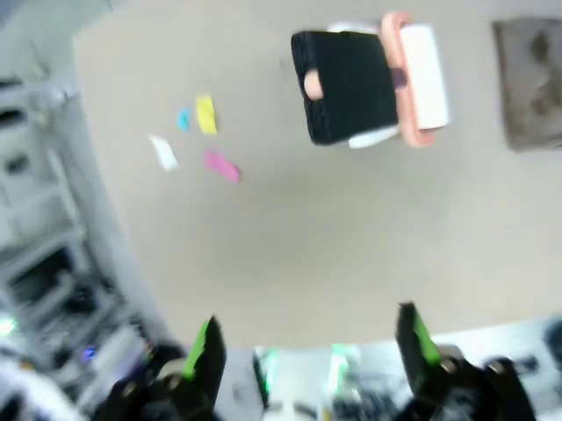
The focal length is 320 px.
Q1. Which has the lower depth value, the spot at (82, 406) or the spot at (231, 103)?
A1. spot at (231, 103)

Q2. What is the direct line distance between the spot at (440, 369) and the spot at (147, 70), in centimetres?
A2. 44.0

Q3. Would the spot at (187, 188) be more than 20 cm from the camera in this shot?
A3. yes

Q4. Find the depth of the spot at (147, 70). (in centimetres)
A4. 37.1

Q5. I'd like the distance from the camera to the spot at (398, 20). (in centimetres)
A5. 24.2

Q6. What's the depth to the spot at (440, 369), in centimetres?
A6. 8.7

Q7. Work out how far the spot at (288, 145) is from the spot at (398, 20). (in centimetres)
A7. 19.0

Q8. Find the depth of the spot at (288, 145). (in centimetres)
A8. 37.2

